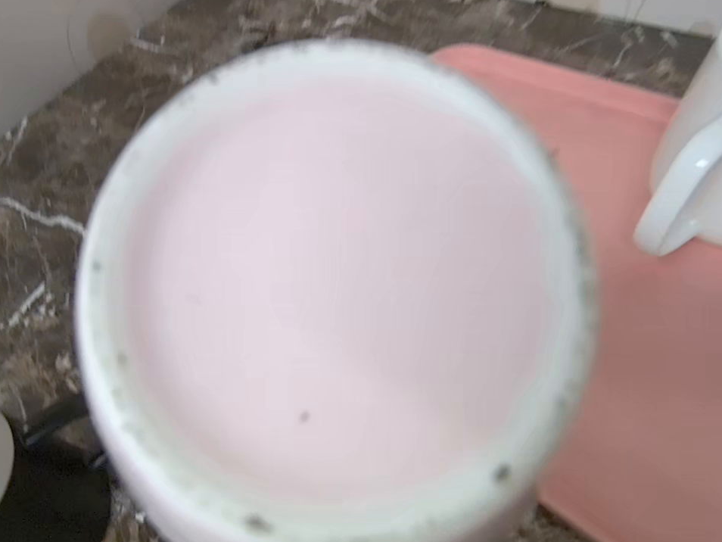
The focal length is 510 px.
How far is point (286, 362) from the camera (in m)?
0.060
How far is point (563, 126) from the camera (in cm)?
35.9
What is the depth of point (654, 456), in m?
0.240
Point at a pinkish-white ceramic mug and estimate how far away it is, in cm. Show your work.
Position in the image: (335, 279)
Edge pixels: (157, 527), (510, 115)
Size in pixels = √((510 - 157)² + (527 - 115)²) = 543 px
Actual size ≈ 6.3 cm
Depth = focal length × actual size / size in pixels = 510 × 6.3 / 543 = 5.9 cm
